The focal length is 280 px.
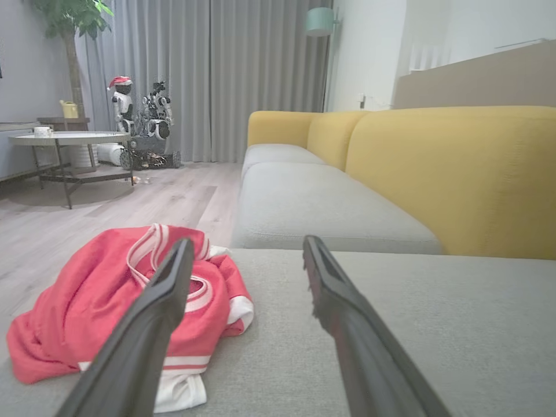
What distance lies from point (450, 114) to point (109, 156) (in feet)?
10.894

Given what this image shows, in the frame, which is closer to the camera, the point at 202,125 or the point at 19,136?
the point at 19,136

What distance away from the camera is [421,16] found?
1.783 metres

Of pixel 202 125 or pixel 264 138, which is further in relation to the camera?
pixel 202 125

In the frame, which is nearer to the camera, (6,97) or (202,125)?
(6,97)

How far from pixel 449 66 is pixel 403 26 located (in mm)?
587

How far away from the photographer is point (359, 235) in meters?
0.759

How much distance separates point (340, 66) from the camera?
119.60 inches

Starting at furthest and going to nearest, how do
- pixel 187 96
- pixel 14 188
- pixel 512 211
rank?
pixel 187 96, pixel 14 188, pixel 512 211

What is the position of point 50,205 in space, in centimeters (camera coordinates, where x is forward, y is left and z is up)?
(174.1, 153.6, 2.2)

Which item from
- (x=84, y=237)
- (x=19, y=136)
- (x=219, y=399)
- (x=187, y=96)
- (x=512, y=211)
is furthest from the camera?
(x=187, y=96)

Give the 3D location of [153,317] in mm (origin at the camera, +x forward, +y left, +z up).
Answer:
(68, 32, -28)

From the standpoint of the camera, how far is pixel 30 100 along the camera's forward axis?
7.783 feet

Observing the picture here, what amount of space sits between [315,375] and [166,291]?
26.1 centimetres

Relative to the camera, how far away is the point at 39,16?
240.4 centimetres

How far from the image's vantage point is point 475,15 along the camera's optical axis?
1588 millimetres

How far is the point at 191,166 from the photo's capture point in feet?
11.217

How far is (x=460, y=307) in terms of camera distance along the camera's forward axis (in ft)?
1.325

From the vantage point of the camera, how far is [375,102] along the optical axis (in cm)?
215.6

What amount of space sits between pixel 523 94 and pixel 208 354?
4.146 ft

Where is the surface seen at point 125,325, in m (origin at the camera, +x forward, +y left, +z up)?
(0.064, 0.037, -0.029)

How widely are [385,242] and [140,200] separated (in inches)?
69.88

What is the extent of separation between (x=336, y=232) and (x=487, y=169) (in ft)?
1.264
